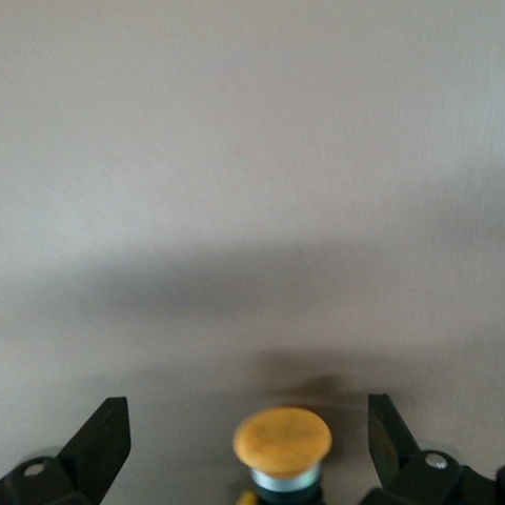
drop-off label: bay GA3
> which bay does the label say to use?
bay GA3
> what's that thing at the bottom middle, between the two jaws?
a round-topped knob-like part with a metal ring
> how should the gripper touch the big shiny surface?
gently, so it doesn't get scratched
> Side offset from my fingertips to the point near (282, 442)?
About 1.3 cm right.
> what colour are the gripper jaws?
black
